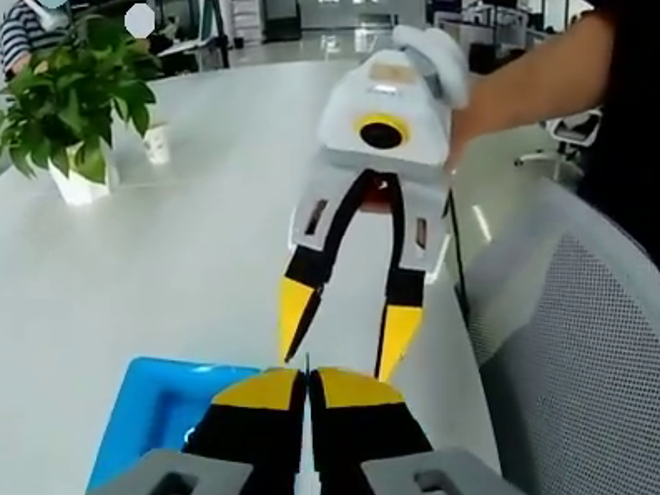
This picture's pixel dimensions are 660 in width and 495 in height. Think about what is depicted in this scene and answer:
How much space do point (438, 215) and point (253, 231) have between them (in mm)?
324

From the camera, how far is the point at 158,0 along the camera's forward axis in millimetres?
4129

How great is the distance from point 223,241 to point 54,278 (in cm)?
27.4

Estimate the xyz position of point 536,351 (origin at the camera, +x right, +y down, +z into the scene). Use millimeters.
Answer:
(195, 102, 280)

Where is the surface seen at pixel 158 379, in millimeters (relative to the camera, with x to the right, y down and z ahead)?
(-148, 122, 269)

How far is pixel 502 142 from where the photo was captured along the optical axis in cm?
252.6

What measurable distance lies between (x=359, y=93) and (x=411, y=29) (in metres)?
0.059

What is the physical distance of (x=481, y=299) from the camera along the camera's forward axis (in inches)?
14.55

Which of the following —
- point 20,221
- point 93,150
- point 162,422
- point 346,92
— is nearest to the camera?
point 346,92

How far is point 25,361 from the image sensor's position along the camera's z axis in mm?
286

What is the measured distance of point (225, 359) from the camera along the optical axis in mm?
323

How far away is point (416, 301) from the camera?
0.195 meters

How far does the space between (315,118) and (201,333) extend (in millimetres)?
639

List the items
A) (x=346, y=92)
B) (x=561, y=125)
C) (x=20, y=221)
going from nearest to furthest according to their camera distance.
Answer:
1. (x=346, y=92)
2. (x=20, y=221)
3. (x=561, y=125)

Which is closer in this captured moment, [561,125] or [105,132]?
[105,132]

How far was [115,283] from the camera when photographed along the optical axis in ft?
1.309

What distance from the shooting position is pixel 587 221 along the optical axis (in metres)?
0.245

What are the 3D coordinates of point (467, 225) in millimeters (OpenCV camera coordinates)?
(723, -104, 1734)

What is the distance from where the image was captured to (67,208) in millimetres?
547

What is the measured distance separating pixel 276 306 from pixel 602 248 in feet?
1.078

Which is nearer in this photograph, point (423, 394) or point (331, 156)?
point (331, 156)

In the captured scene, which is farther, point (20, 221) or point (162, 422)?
point (20, 221)

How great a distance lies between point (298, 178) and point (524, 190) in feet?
6.133
